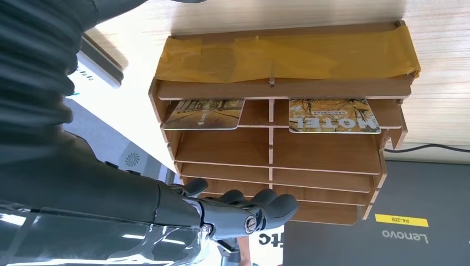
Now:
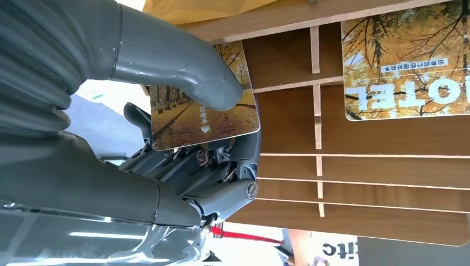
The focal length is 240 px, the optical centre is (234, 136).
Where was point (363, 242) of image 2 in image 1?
[288, 226]
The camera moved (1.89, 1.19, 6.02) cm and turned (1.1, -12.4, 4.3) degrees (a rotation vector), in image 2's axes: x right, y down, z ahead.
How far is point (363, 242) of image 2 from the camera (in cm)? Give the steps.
In image 1: (288, 226)
Lens distortion: small
Without the rotation = (288, 226) rotated by (-1.1, 12.4, -4.3) degrees = (355, 232)
Shift in y = 232 − 242 = -10 px
Pixels from centre = 232 − 136 = 96 px
Depth = (focal length × move down − pixels from centre × move ahead) / shift = (240 × 1.19 − 96 × 6.02) / (-10) = (285.6 − 577.92) / (-10) = -292.32 / (-10) = 29.2 cm
